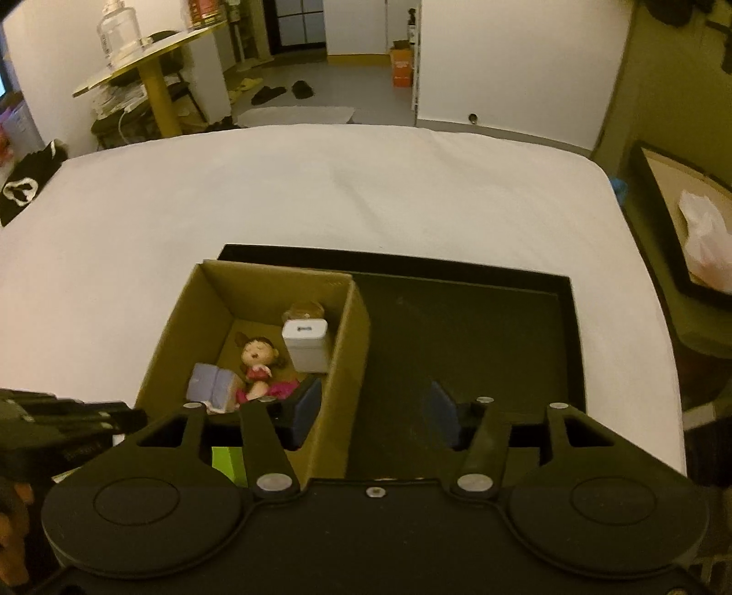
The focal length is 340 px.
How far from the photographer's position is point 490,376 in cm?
30.6

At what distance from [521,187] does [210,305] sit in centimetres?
46.1

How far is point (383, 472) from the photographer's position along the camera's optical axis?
262mm

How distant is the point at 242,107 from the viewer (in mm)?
1724

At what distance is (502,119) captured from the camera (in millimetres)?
1320

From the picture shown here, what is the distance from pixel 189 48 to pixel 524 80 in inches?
61.12

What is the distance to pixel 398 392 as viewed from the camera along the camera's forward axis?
0.988ft

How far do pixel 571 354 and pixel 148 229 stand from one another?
0.611 meters

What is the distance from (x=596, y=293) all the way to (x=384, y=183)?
1.094 ft

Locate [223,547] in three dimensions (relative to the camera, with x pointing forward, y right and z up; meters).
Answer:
(0.038, -0.023, -0.037)

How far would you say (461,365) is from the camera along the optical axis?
1.026 feet

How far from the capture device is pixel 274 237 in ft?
1.414

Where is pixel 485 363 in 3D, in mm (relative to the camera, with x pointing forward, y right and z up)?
(313, 106, -57)

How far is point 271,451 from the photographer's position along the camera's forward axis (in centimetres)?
6.6

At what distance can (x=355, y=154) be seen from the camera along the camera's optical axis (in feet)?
1.769

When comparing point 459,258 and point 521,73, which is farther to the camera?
point 521,73

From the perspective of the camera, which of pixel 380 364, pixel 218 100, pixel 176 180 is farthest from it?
pixel 218 100

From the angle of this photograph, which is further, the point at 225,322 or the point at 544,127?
the point at 544,127

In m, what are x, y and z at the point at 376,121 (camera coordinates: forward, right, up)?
(1.530, 0.007, 0.903)

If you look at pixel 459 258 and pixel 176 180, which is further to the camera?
pixel 176 180

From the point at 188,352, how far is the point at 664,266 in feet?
2.161

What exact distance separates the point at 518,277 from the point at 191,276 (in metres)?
0.323

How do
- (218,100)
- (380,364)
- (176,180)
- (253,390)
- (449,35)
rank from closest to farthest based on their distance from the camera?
(253,390), (380,364), (176,180), (449,35), (218,100)
